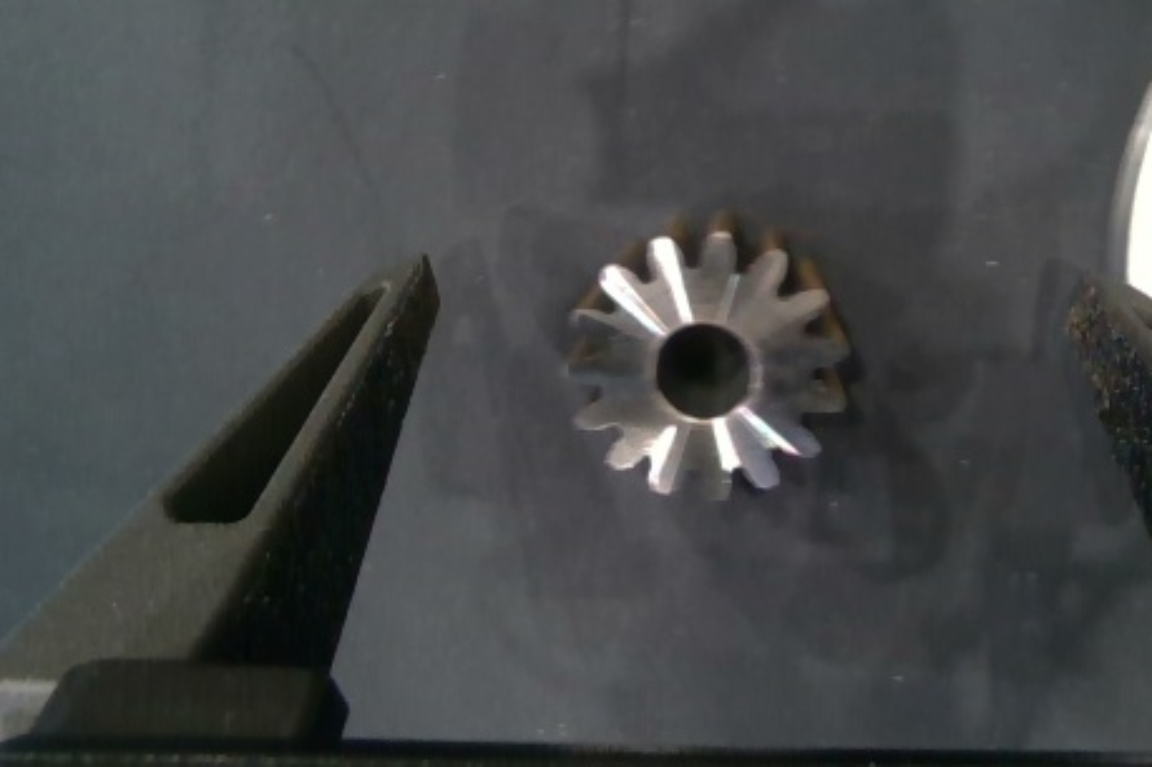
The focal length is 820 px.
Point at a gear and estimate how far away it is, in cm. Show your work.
Pixel: (703, 360)
Opposite edges: (595, 397), (837, 327)
Size in pixels = sqrt((837 - 595)**2 + (397 - 327)**2) = 252 px
Real size ~ 3.7 cm
Depth = focal length * real size / size in pixels = 820 * 3.7 / 252 = 12.0 cm
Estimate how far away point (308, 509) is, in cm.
8.1
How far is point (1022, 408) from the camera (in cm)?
14.3
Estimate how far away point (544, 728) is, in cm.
16.7
